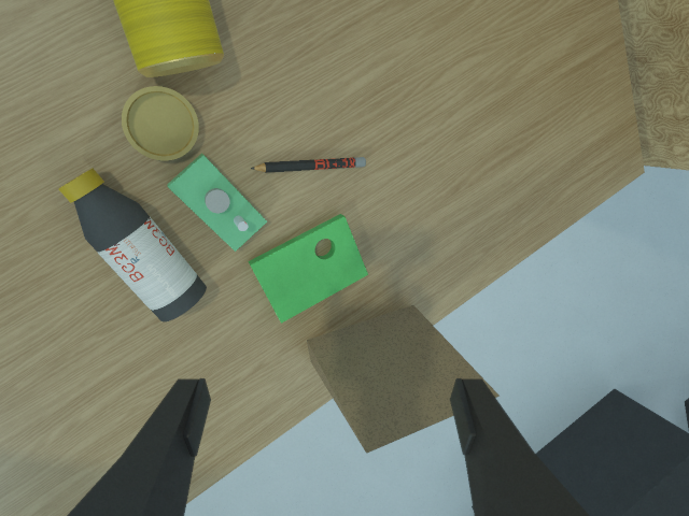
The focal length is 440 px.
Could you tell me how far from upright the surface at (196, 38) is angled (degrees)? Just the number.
67
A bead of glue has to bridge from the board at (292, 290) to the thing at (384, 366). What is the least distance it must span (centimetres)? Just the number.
4.1
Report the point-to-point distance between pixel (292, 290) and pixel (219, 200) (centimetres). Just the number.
12.3
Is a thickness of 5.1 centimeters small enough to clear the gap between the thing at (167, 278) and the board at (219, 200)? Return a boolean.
false
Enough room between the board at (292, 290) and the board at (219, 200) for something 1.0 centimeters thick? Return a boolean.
true
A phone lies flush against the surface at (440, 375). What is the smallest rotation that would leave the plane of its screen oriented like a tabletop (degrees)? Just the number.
79
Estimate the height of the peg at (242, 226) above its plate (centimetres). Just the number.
2.6
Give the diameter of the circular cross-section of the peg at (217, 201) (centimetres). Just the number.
2.1
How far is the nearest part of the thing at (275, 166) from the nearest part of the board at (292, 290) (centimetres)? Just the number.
4.8
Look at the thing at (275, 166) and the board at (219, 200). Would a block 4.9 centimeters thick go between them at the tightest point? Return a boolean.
false
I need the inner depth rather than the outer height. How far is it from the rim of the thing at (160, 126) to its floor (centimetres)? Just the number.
1.1
